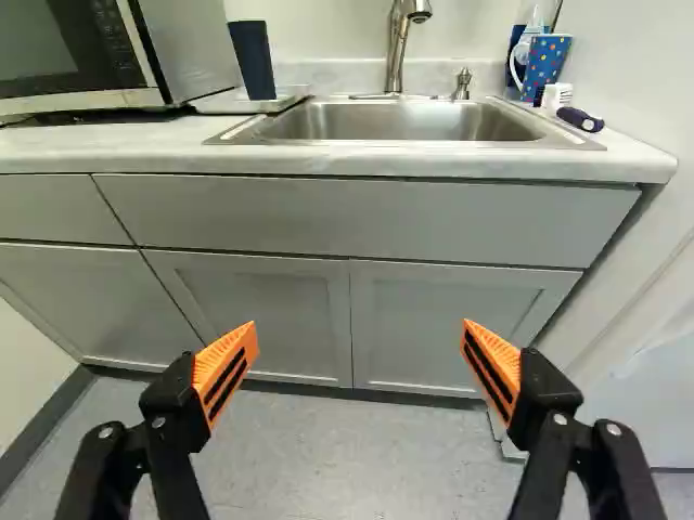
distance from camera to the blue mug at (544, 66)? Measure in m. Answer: 0.613 m
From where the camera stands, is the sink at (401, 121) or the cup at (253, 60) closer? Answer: The cup
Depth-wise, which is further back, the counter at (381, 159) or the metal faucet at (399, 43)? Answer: The metal faucet
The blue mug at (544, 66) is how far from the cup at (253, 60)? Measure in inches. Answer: 27.7 in
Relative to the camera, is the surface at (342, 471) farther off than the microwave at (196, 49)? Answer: Yes
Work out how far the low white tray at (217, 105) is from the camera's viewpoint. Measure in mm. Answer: 595 mm
